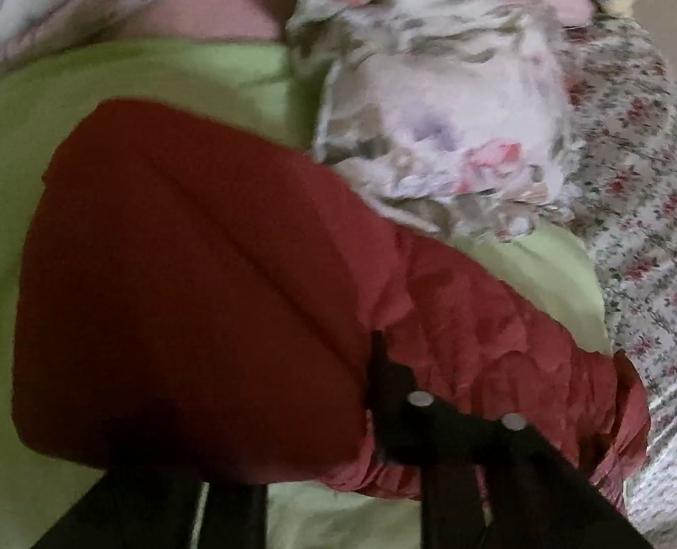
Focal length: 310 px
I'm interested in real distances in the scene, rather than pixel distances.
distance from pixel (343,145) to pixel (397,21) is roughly 8.5 cm
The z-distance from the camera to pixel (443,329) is 15.2 cm.
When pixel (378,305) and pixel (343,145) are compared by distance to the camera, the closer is pixel (378,305).
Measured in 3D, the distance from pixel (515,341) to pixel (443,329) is 6.7 cm.
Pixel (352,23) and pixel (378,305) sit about 16.0 cm from each other.
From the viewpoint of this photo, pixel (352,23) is 13.5 cm away.
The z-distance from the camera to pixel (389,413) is 7.9 cm.
